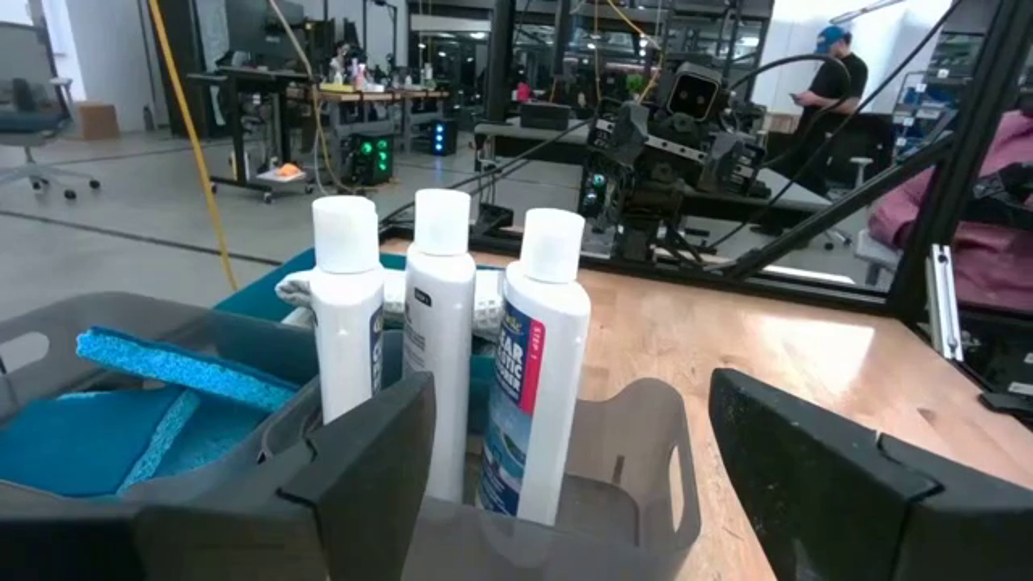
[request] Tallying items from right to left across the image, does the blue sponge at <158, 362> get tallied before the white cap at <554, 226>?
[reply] no
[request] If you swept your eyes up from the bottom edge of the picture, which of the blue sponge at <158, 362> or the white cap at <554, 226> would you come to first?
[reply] the blue sponge
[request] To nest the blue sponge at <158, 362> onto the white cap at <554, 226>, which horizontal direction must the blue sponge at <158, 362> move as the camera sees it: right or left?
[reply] right
